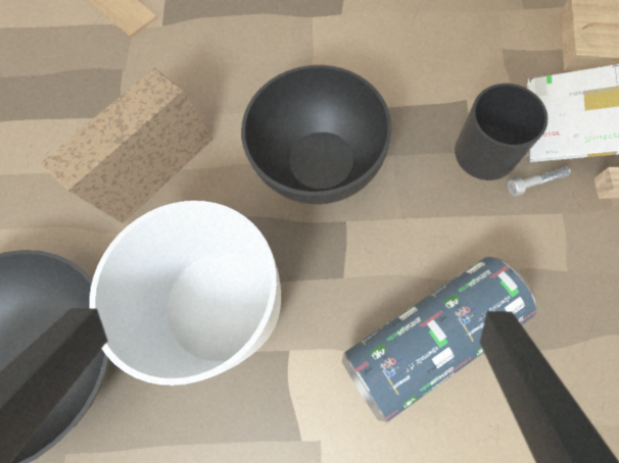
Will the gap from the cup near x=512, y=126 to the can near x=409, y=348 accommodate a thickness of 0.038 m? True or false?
true
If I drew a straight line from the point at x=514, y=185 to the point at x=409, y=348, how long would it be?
0.170 m
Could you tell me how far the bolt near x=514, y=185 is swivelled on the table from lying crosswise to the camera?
16°
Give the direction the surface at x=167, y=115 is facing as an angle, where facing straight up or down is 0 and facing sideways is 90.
90°
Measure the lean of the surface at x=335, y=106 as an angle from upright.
36°
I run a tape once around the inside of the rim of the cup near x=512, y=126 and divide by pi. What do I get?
0.052 m
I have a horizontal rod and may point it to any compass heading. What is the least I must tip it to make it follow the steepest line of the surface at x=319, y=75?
86°
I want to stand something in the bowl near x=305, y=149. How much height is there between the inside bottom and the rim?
0.050 m
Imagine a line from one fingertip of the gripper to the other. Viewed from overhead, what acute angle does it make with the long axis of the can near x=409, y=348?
33°
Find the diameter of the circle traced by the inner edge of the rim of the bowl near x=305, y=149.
0.108 m
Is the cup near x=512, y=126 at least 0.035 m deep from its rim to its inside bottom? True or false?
true
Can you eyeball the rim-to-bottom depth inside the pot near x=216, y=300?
0.072 m
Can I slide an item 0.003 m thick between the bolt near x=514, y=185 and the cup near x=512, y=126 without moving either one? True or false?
true
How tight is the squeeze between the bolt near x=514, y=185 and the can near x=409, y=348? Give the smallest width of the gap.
0.070 m
